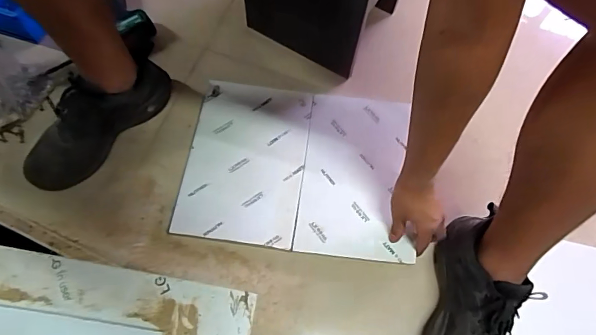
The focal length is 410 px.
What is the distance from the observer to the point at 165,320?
0.443 metres

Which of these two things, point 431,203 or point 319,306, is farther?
point 319,306

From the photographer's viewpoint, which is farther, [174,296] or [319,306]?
[319,306]

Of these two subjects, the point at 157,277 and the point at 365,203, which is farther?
the point at 365,203

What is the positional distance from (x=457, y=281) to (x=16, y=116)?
797mm

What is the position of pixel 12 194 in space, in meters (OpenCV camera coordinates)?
(-0.491, 0.046, 0.712)

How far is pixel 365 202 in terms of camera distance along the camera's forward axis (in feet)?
2.294

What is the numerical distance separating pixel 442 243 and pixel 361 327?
186 mm

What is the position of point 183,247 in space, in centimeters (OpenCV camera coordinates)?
(-19.0, 13.2, 68.7)

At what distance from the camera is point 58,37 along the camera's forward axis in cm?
56.5

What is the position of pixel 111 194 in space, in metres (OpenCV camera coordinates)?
(-0.326, 0.048, 0.721)

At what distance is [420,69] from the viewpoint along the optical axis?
1.508 feet

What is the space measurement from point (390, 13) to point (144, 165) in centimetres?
58.7

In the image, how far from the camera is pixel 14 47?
778 millimetres

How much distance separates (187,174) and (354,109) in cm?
32.1

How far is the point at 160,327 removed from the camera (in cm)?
43.8

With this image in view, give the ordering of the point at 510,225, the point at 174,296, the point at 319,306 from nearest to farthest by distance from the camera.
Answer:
the point at 174,296 < the point at 510,225 < the point at 319,306

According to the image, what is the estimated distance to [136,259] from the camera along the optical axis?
67.0 centimetres

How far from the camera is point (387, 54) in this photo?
2.928ft

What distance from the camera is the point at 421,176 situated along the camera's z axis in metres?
0.558

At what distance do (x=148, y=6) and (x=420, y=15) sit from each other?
1.893 feet

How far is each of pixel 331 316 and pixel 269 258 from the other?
0.136 m

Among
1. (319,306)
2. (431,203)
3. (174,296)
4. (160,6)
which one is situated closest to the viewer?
(174,296)
